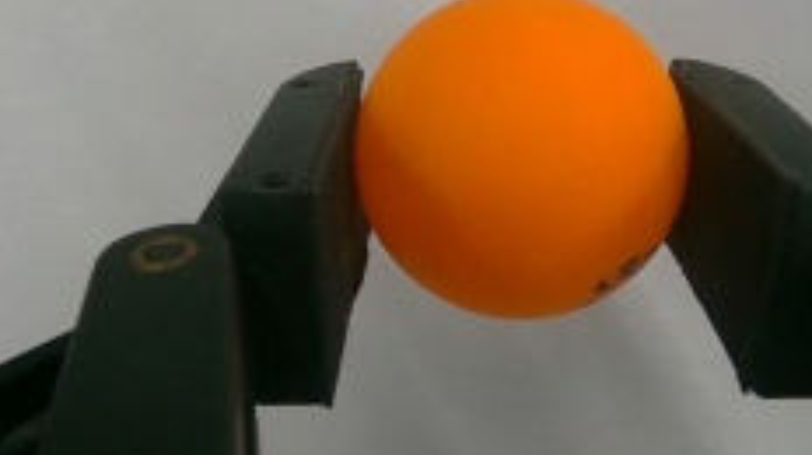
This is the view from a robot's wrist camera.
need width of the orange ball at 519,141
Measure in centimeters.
about 4.1 centimeters
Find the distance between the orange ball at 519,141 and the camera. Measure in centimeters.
about 8.7 centimeters
